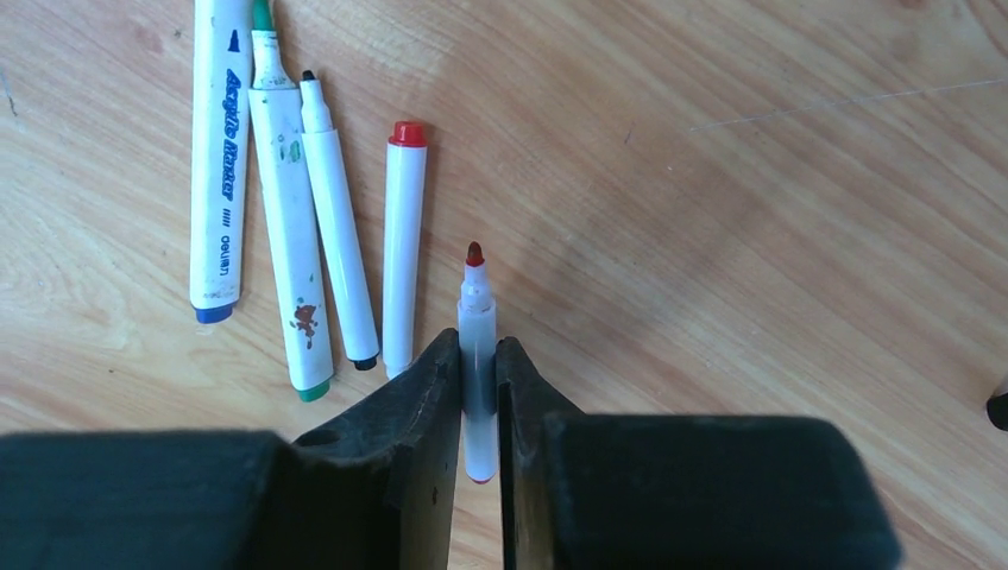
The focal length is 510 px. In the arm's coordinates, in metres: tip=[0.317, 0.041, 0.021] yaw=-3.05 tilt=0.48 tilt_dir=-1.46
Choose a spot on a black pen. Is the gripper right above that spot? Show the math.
Black pen: at (339, 225)
Spot straight below the gripper: (478, 343)
Error right in the image ≈ -0.036 m
Error up in the image ≈ 0.036 m
Image right, in the arm's axes = (cos(yaw), sin(yaw)) = (cos(-3.05), sin(-3.05)) = (-0.996, -0.091)
Image up, in the arm's axes = (-sin(yaw), cos(yaw)) = (0.091, -0.996)
Move = error right * image right + error up * image up = -0.036 * (-0.996, -0.091) + 0.036 * (0.091, -0.996) = (0.039, -0.033) m
Target = tip + move = (0.317, 0.041) + (0.039, -0.033) = (0.356, 0.008) m
Length of the move = sqrt(0.039^2 + (-0.033)^2) = 0.051 m
Lined up (within 0.02 m)? 0.051 >= 0.02, so no
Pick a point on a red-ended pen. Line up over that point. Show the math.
Red-ended pen: at (402, 249)
Spot straight below the gripper: (478, 343)
Error right in the image ≈ -0.019 m
Error up in the image ≈ 0.029 m
Image right, in the arm's axes = (cos(yaw), sin(yaw)) = (cos(-3.05), sin(-3.05)) = (-0.996, -0.091)
Image up, in the arm's axes = (-sin(yaw), cos(yaw)) = (0.091, -0.996)
Move = error right * image right + error up * image up = -0.019 * (-0.996, -0.091) + 0.029 * (0.091, -0.996) = (0.022, -0.027) m
Target = tip + move = (0.317, 0.041) + (0.022, -0.027) = (0.339, 0.014) m
Length of the move = sqrt(0.022^2 + (-0.027)^2) = 0.035 m
Lined up before the move (within 0.02 m)? 0.035 >= 0.02, so no
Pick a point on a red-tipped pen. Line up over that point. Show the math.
Red-tipped pen: at (477, 315)
Spot straight below the gripper: (478, 343)
Error right in the image ≈ 0.002 m
Error up in the image ≈ 0.020 m
Image right, in the arm's axes = (cos(yaw), sin(yaw)) = (cos(-3.05), sin(-3.05)) = (-0.996, -0.091)
Image up, in the arm's axes = (-sin(yaw), cos(yaw)) = (0.091, -0.996)
Move = error right * image right + error up * image up = 0.002 * (-0.996, -0.091) + 0.020 * (0.091, -0.996) = (0.000, -0.020) m
Target = tip + move = (0.317, 0.041) + (0.000, -0.020) = (0.317, 0.021) m
Length of the move = sqrt(0.000^2 + (-0.020)^2) = 0.02000 m
Lined up before the move (within 0.02 m)? 0.02000 >= 0.02, so no
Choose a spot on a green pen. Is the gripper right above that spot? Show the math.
Green pen: at (285, 225)
Spot straight below the gripper: (478, 343)
Error right in the image ≈ -0.050 m
Error up in the image ≈ 0.038 m
Image right, in the arm's axes = (cos(yaw), sin(yaw)) = (cos(-3.05), sin(-3.05)) = (-0.996, -0.091)
Image up, in the arm's axes = (-sin(yaw), cos(yaw)) = (0.091, -0.996)
Move = error right * image right + error up * image up = -0.050 * (-0.996, -0.091) + 0.038 * (0.091, -0.996) = (0.053, -0.033) m
Target = tip + move = (0.317, 0.041) + (0.053, -0.033) = (0.370, 0.008) m
Length of the move = sqrt(0.053^2 + (-0.033)^2) = 0.062 m
Lined up (within 0.02 m)? 0.062 >= 0.02, so no
